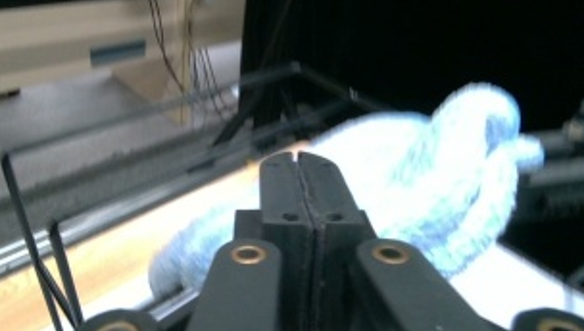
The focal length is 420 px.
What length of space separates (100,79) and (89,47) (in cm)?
72.5

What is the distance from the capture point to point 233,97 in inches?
80.53

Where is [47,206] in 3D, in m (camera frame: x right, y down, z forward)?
(-0.799, 0.135, 1.286)

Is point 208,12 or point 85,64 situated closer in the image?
point 85,64

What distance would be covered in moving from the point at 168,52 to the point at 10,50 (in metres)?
0.560

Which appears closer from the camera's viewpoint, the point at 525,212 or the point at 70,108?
the point at 525,212

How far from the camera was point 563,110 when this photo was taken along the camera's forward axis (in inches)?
43.37

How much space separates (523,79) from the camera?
3.766 feet

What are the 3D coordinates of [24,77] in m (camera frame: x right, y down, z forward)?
(-0.837, -0.274, 1.220)

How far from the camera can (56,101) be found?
5.818ft

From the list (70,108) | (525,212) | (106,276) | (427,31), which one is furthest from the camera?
(70,108)

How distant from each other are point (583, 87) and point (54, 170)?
5.246ft

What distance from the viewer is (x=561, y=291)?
55.2cm

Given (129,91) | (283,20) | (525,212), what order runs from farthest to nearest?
(129,91), (283,20), (525,212)

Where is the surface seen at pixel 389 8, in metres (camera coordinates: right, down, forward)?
(0.305, -0.501, 1.362)

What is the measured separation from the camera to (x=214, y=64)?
1881 mm

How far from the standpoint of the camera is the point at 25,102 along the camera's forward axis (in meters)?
1.709

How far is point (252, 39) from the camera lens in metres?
1.501

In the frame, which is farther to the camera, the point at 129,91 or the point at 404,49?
the point at 129,91

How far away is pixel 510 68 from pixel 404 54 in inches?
12.42

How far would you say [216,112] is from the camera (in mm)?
1934

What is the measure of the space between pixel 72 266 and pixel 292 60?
123.3 centimetres

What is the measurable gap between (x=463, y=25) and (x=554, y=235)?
611 mm
